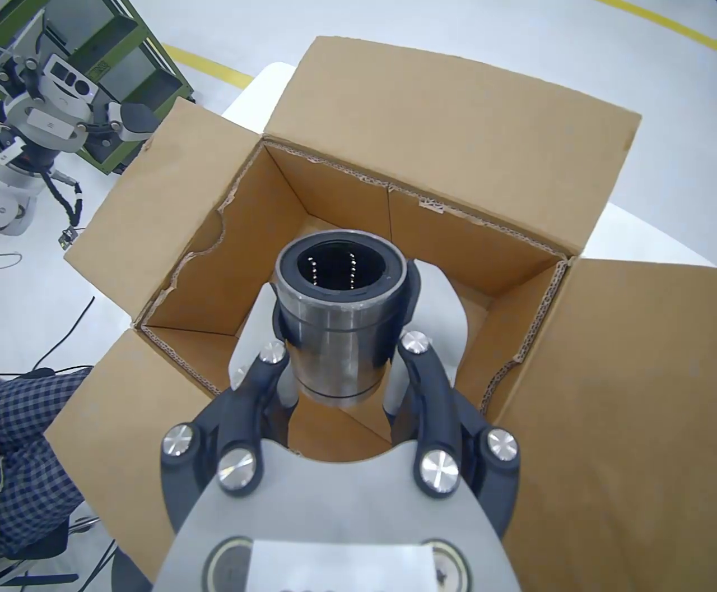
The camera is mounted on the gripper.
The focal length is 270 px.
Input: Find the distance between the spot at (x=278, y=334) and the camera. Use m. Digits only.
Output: 0.095
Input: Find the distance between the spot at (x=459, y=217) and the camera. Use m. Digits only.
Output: 0.214
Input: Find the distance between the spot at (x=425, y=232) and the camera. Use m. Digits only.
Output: 0.271
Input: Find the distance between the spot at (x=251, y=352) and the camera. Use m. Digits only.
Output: 0.089
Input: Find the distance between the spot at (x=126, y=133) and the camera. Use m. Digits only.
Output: 0.290
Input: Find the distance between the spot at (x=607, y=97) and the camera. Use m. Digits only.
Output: 1.107
